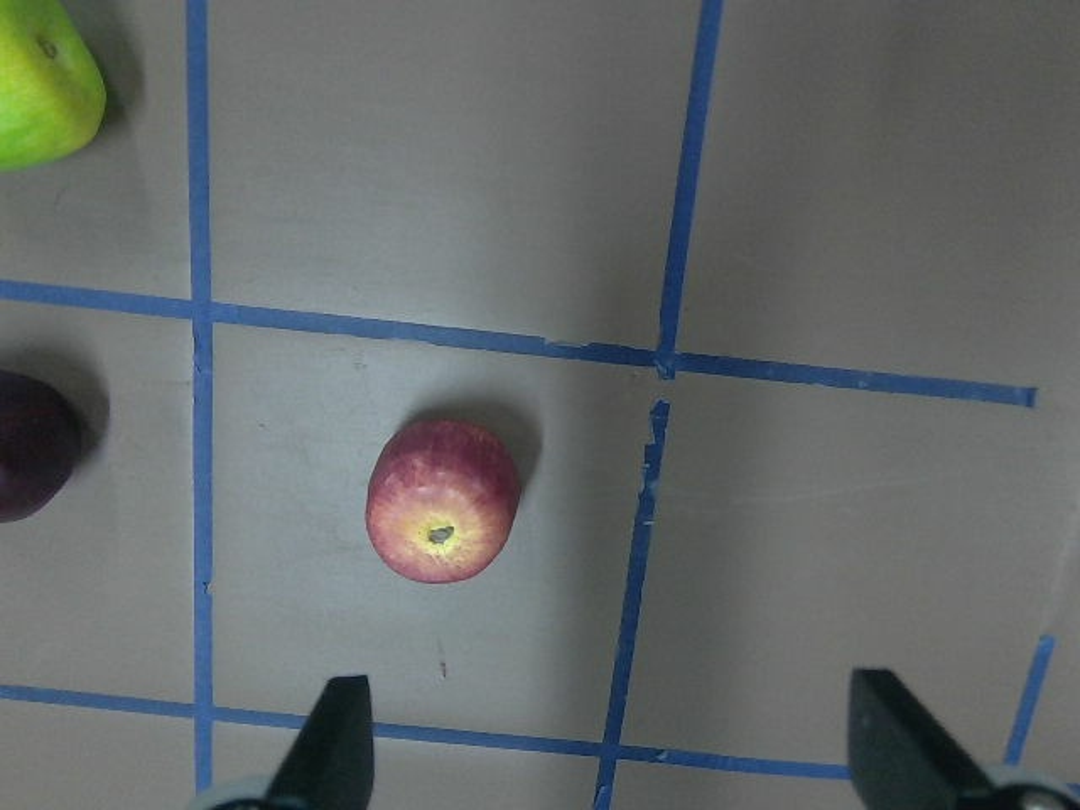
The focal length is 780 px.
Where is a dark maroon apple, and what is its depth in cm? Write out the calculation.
Position in the image: (39, 426)
Endpoints: (40, 382), (40, 508)
Size in the image = 508 − 382 = 126 px
Actual size ≈ 6.3 cm
Depth = focal length × actual size ÷ size in the image = 780 × 6.3 ÷ 126 = 39.0 cm
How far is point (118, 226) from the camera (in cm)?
39.1
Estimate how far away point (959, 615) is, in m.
0.444
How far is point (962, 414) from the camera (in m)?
0.413
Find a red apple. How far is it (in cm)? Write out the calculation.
Position in the image: (444, 490)
Endpoints: (417, 581), (464, 422)
Size in the image = √((464 − 417)² + (581 − 422)²) = 166 px
Actual size ≈ 8.0 cm
Depth = focal length × actual size ÷ size in the image = 780 × 8.0 ÷ 166 = 37.6 cm
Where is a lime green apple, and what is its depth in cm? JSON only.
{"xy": [51, 76], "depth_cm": 32.4}
